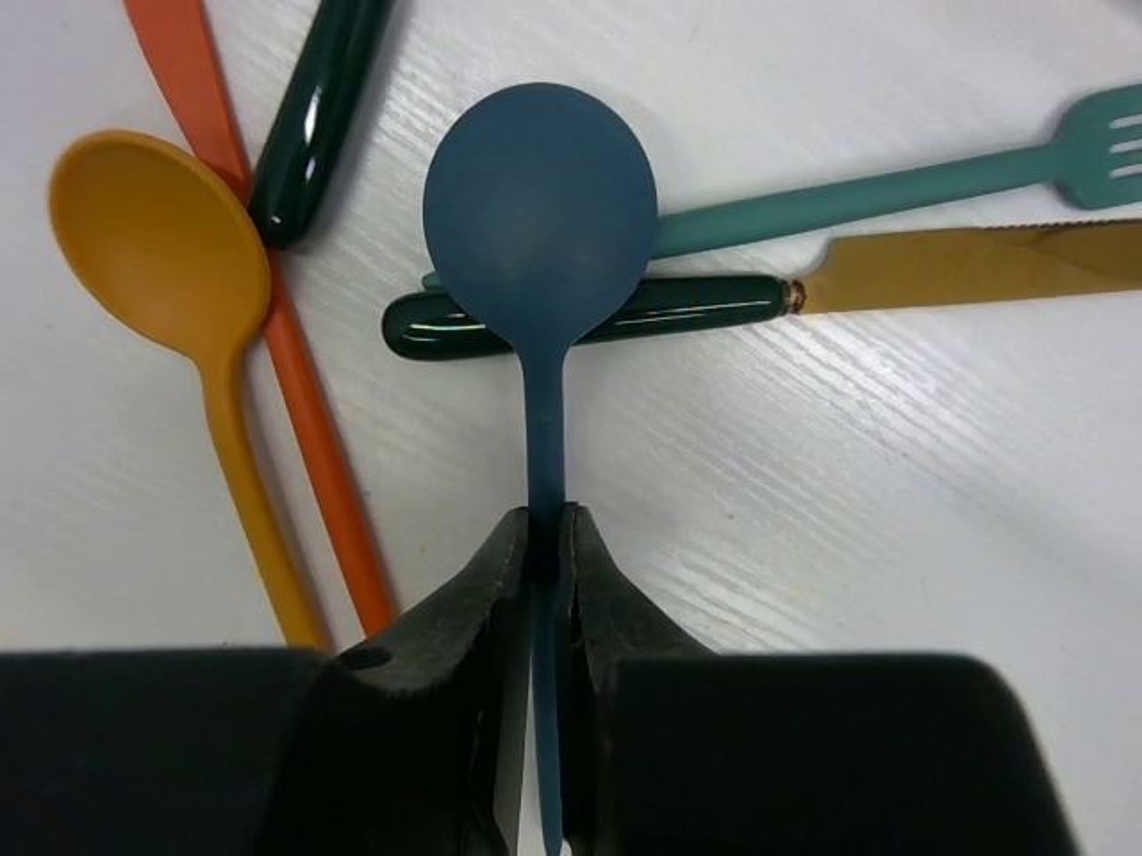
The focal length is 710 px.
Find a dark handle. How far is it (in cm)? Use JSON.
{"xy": [331, 72], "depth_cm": 12.7}
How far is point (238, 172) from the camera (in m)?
0.14
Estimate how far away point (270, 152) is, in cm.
13.0
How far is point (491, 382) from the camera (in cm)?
15.0
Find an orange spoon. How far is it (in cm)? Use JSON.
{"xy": [172, 27], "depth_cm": 13.0}
